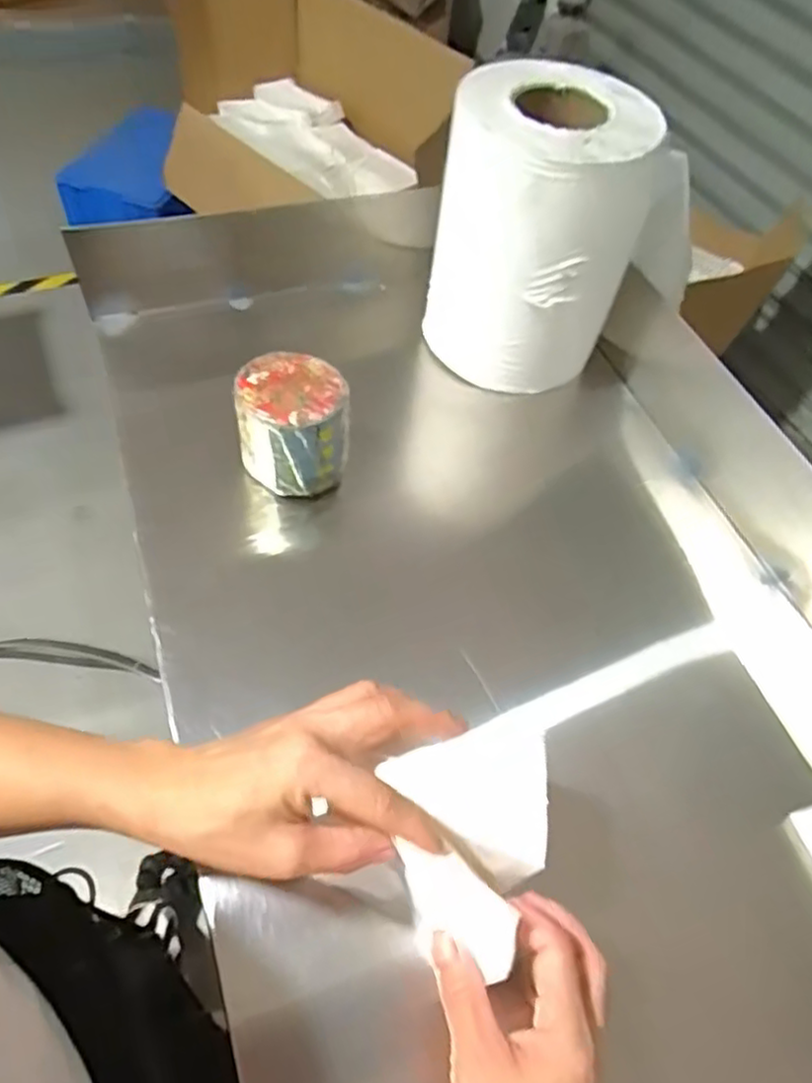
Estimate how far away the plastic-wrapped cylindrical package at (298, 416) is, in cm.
57.3
